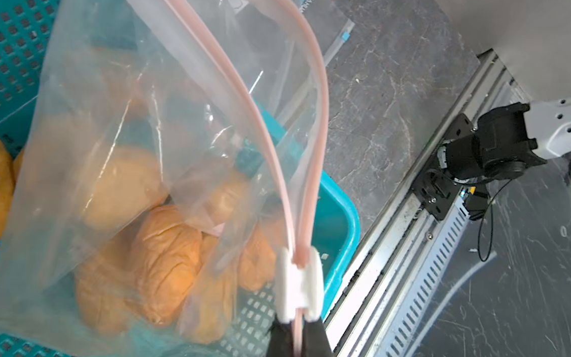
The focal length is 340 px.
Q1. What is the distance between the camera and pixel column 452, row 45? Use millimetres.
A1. 645 millimetres

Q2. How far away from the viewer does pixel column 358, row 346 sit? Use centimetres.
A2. 43.1 centimetres

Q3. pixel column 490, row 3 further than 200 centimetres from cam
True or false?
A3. False

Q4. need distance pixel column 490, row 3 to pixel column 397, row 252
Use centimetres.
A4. 52.7 centimetres

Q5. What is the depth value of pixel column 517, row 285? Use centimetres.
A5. 57.2 centimetres

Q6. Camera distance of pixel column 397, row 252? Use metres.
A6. 0.487 metres

